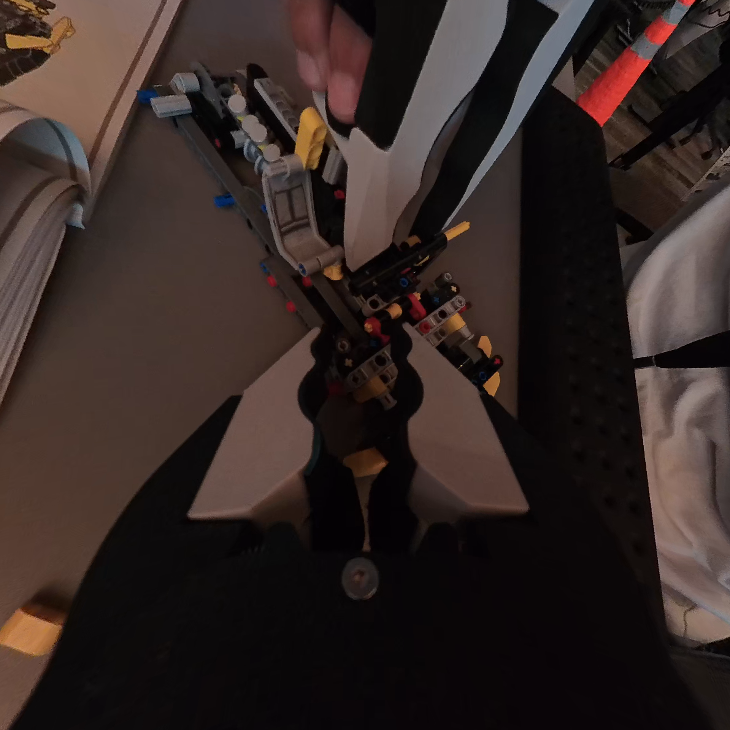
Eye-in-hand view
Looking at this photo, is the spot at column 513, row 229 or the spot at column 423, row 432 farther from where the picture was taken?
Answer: The spot at column 513, row 229 sits farther back.
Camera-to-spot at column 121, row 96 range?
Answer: Looks like 152mm.
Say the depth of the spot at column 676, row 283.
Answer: Approximately 241mm.
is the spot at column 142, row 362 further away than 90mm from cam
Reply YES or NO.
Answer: YES
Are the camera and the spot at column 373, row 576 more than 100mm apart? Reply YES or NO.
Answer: NO
